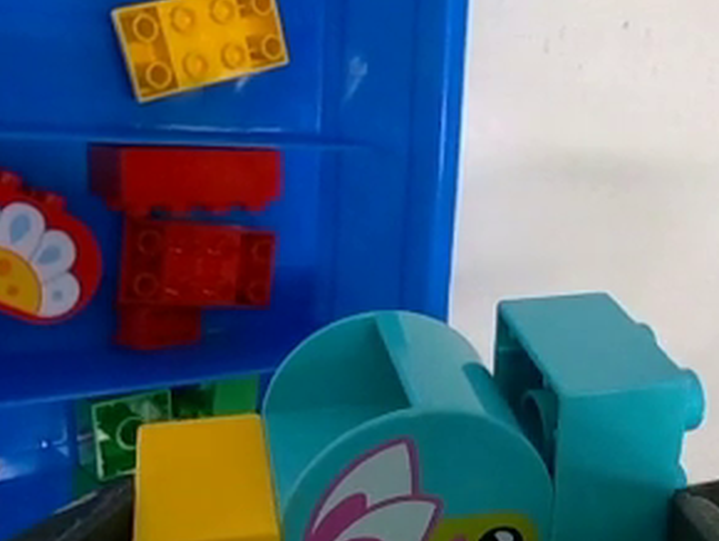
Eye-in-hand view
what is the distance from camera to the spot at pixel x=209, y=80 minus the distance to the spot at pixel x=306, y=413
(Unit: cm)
22.8 cm.
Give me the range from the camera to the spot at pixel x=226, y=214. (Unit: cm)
40.9 cm.
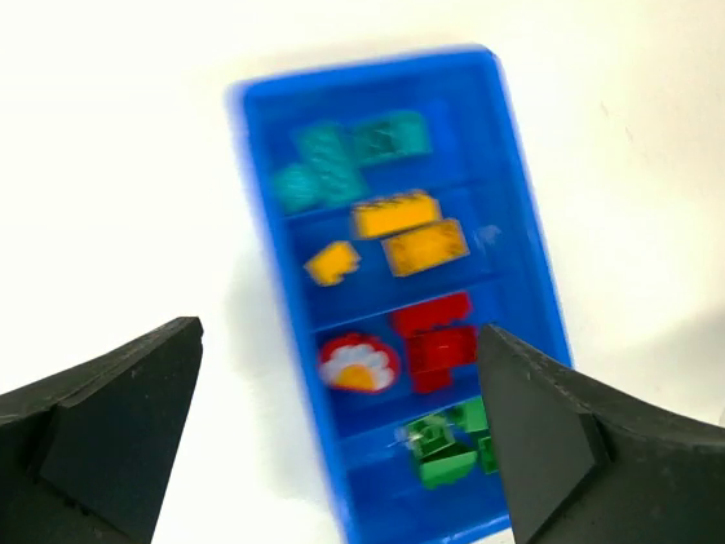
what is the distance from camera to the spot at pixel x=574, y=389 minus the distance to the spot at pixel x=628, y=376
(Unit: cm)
-40.2 cm.
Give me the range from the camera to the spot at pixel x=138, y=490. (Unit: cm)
10.8 cm.
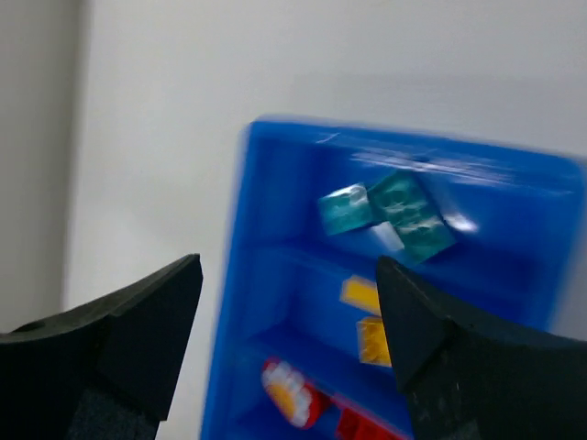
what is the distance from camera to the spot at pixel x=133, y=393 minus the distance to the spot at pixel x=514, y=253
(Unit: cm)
-13.4 cm.
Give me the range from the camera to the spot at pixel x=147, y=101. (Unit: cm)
46.1 cm.
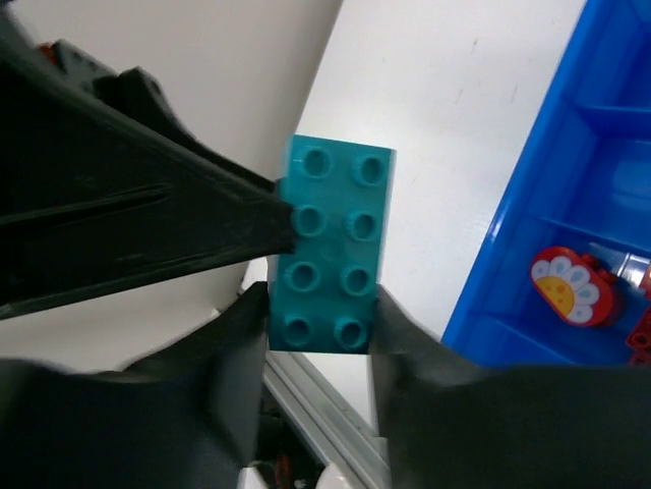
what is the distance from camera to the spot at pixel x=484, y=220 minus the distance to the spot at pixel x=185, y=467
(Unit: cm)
31.7 cm.
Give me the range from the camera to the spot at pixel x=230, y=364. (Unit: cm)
8.6 cm.
